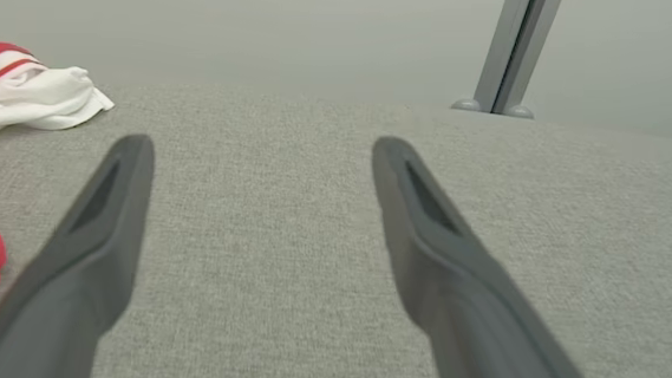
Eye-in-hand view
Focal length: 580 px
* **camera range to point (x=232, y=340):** 9 inches
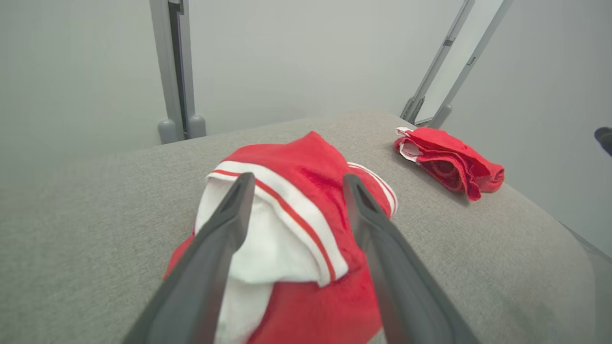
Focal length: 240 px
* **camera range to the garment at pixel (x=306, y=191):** 5 inches
